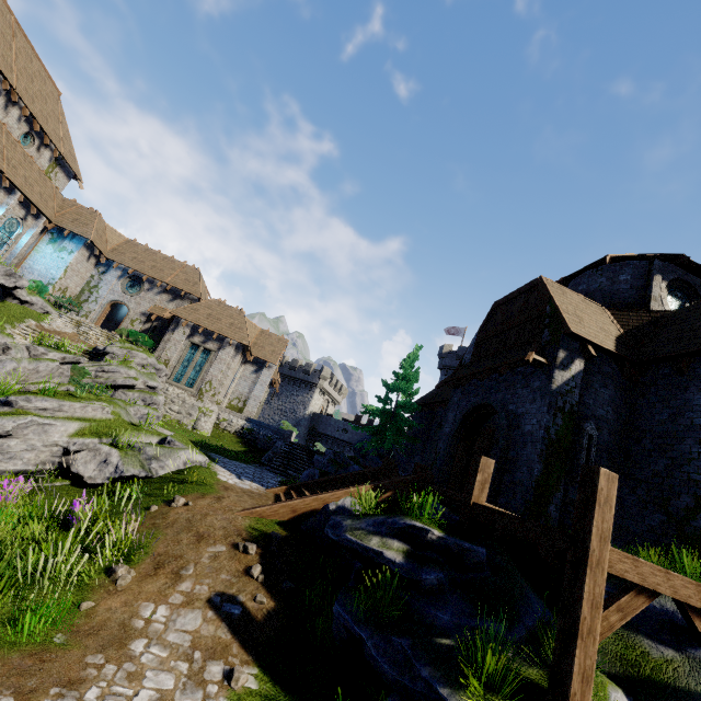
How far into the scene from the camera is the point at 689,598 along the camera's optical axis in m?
5.11

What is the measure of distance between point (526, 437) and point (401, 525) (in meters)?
5.86

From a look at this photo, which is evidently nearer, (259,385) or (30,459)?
(30,459)

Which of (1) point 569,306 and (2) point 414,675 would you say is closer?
(2) point 414,675

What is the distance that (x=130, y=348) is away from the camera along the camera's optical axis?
77.4ft

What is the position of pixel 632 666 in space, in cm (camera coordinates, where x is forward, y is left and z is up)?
(590, -475, -532)

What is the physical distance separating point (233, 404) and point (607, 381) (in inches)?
1088

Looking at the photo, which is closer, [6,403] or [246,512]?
[246,512]

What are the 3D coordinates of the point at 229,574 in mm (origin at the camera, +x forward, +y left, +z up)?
(7316, 2526, -4676)

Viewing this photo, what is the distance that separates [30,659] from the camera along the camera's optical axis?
15.1 feet

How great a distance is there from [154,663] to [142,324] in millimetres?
30790

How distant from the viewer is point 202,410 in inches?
1082

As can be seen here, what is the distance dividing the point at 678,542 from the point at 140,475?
14.8 metres

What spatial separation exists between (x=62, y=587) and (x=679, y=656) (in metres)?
10.6

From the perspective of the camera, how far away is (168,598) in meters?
6.42

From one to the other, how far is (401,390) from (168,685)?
20.7 meters

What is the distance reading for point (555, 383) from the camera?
10758 mm

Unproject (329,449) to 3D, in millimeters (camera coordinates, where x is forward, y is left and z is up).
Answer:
(18266, 1113, -5166)

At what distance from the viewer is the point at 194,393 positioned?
28.0m

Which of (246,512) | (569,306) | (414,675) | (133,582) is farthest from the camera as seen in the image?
(569,306)

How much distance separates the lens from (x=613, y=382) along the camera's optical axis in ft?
37.9

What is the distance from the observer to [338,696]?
5465 mm

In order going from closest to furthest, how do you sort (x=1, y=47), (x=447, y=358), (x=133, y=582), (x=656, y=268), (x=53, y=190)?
(x=133, y=582) < (x=656, y=268) < (x=1, y=47) < (x=53, y=190) < (x=447, y=358)
